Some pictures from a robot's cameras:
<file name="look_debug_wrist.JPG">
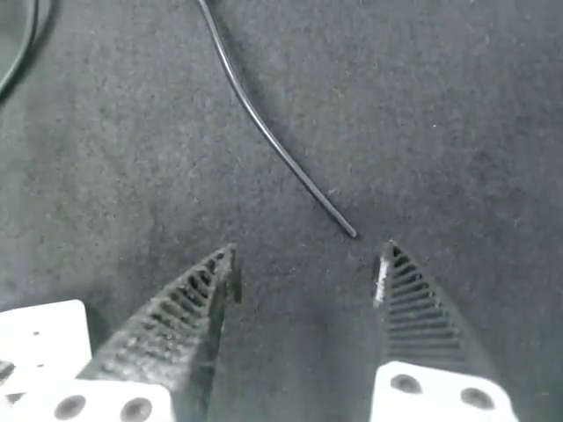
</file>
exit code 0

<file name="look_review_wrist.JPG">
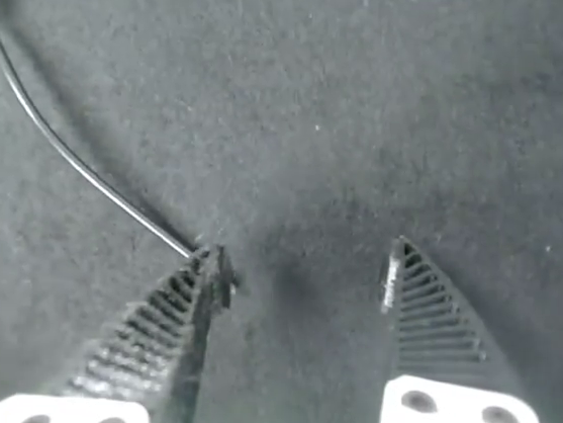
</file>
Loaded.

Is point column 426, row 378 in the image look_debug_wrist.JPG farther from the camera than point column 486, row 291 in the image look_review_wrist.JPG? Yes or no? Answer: no
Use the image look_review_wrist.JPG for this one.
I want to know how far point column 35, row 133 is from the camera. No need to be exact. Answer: 148 millimetres
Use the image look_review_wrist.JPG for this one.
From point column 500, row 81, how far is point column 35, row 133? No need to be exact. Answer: 147 millimetres
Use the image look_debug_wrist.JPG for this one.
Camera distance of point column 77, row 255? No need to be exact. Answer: 172 millimetres
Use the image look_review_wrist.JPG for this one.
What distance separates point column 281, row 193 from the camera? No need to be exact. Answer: 142 millimetres
